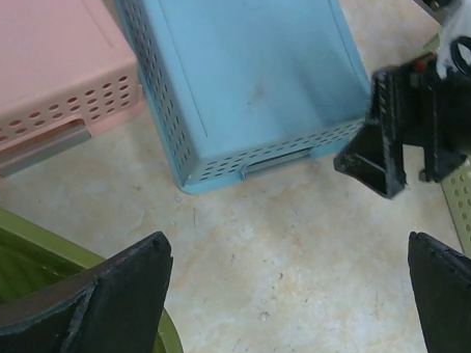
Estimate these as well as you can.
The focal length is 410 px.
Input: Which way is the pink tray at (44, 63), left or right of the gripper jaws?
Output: left
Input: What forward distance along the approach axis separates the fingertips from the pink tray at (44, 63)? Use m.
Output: 0.183
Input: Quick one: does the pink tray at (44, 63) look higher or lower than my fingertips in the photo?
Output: higher
